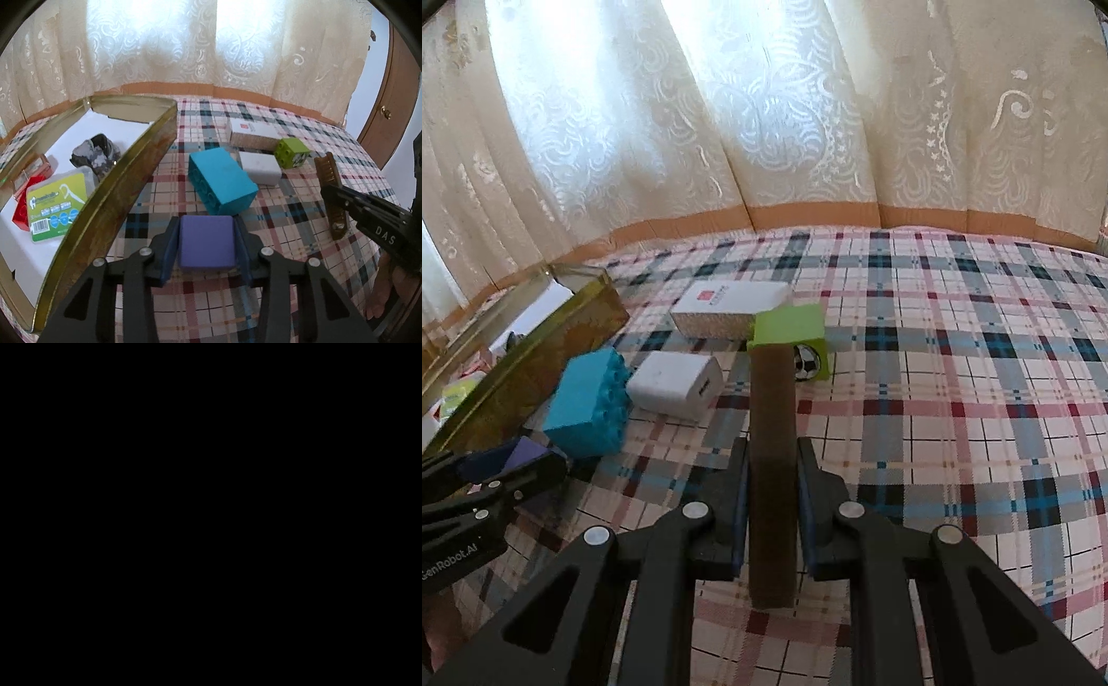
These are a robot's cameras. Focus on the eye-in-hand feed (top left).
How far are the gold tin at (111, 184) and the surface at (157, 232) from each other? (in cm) It comes to 5.5 centimeters.
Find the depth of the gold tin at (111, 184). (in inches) Somewhere near 4.0 inches.
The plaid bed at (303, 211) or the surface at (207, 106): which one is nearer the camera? The plaid bed at (303, 211) sits closer.
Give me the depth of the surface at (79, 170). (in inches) I'd say 3.8 inches.
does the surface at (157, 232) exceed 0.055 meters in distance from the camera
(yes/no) Yes
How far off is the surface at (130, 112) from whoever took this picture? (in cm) Around 22.2 centimeters.
